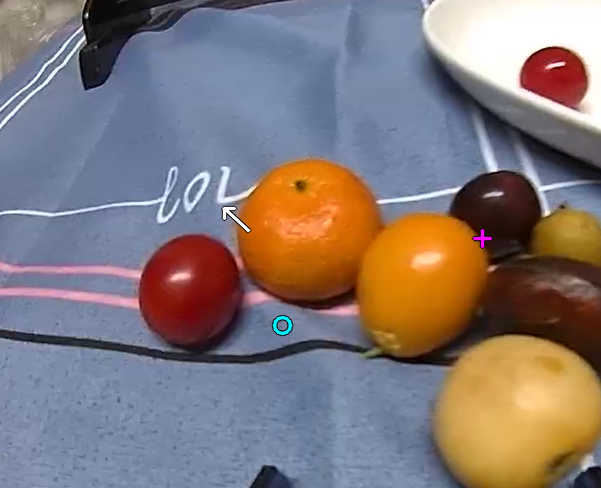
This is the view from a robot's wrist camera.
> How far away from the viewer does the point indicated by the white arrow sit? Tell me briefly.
I'd estimate 0.194 m.
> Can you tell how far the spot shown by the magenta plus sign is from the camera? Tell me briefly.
Looks like 0.154 m.
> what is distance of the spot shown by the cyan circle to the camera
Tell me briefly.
It's roughly 0.154 m from the lens.
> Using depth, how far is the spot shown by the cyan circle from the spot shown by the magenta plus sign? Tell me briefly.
That's roughly 0.066 m.
